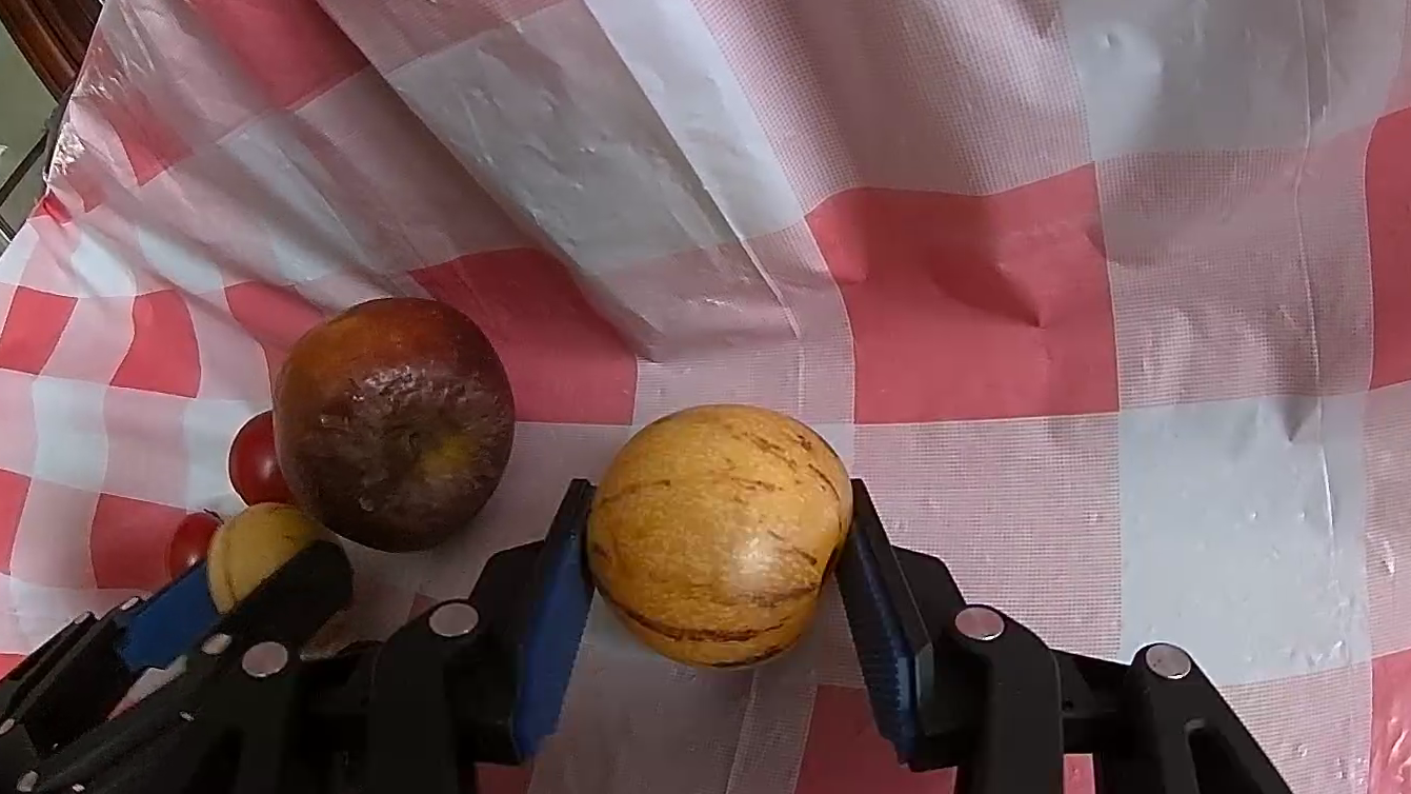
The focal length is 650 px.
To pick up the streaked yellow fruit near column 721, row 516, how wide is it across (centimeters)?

Looks like 3.8 centimeters.

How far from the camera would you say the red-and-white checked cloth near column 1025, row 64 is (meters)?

0.077 meters from the camera.

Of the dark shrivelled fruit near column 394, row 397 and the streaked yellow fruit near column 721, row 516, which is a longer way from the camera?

The dark shrivelled fruit is more distant.

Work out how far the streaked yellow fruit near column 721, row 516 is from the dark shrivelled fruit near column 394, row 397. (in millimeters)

Looks like 86 millimeters.

